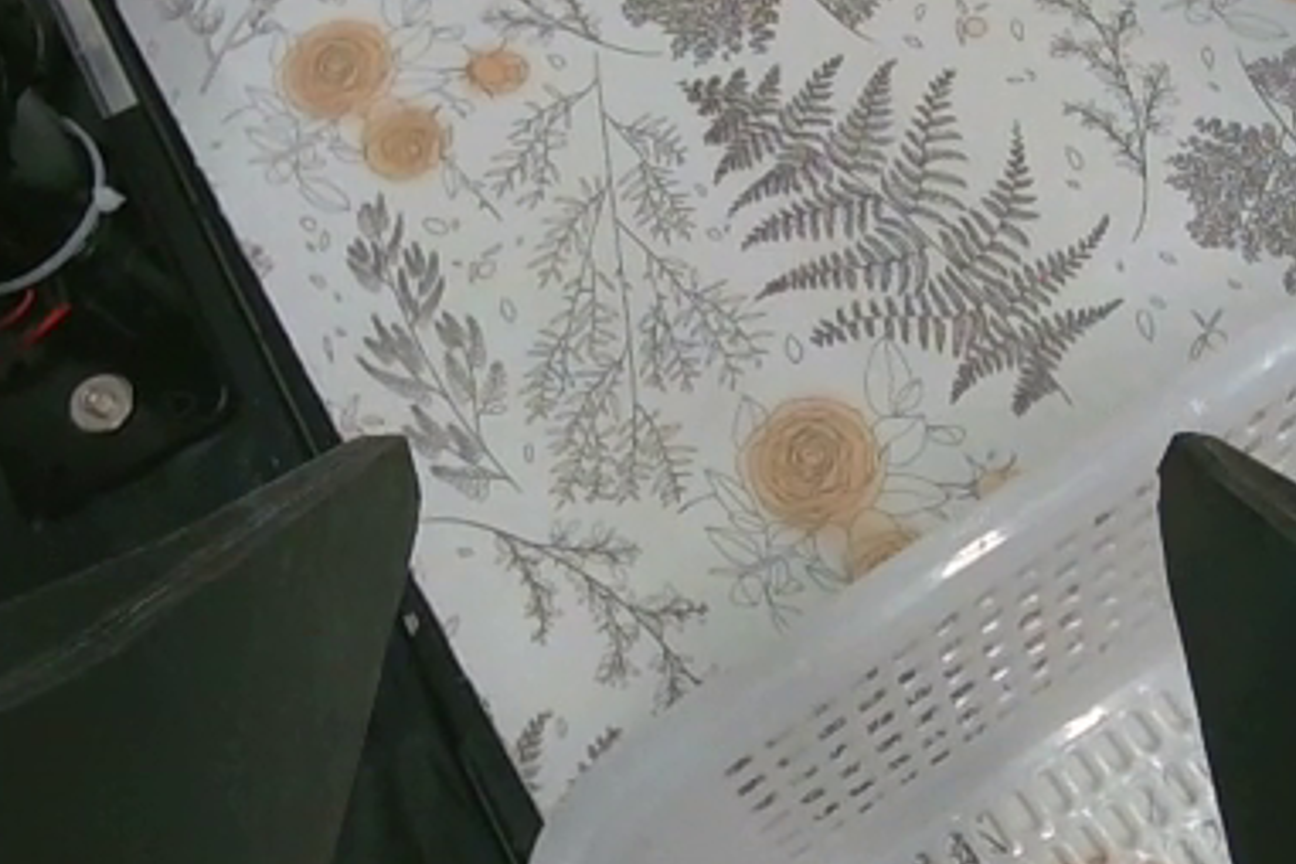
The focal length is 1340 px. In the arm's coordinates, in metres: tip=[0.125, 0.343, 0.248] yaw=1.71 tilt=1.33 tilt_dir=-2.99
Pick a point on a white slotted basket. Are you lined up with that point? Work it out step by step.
White slotted basket: at (916, 858)
Where the gripper would land, going straight down: (834, 682)
Error right in the image ≈ 0.016 m
Error up in the image ≈ -0.028 m
Image right, in the arm's axes = (cos(yaw), sin(yaw)) = (cos(1.71), sin(1.71)) = (-0.139, 0.990)
Image up, in the arm's axes = (-sin(yaw), cos(yaw)) = (-0.990, -0.139)
Move = error right × image right + error up × image up = 0.016 × (-0.139, 0.990) + (-0.028) × (-0.990, -0.139) = (0.025, 0.020) m
New position = tip + move = (0.125, 0.343) + (0.025, 0.020) = (0.150, 0.363) m
Length of the move = √(0.025² + 0.020²) = 0.032 m
Lined up (within 0.02 m)? 0.032 ≥ 0.02, so no
